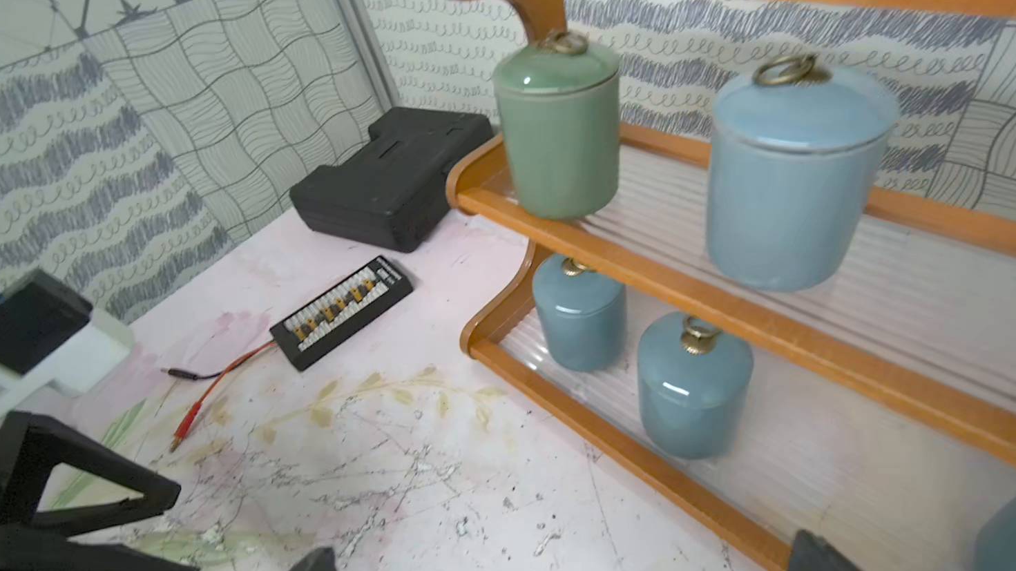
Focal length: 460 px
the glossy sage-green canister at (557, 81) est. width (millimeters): 74
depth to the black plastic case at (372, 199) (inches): 21.9
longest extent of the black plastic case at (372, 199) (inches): 9.9
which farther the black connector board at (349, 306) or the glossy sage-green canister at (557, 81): black connector board
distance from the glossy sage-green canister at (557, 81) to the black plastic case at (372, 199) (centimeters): 36.8
